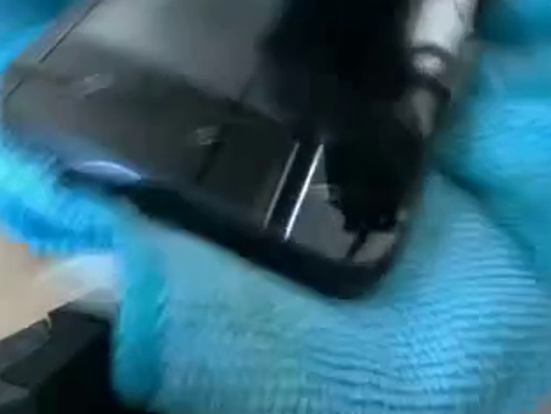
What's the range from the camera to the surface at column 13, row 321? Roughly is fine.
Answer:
roughly 105 mm
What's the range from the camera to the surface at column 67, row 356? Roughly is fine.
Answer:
roughly 69 mm
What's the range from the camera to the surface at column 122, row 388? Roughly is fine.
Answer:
roughly 78 mm
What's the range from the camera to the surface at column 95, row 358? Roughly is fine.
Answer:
roughly 73 mm
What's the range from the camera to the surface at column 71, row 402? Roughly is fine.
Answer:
roughly 68 mm
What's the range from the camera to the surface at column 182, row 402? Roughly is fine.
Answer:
roughly 86 mm
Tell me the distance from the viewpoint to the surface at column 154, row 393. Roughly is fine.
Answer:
roughly 83 mm
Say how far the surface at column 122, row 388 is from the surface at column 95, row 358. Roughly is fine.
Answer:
roughly 8 mm
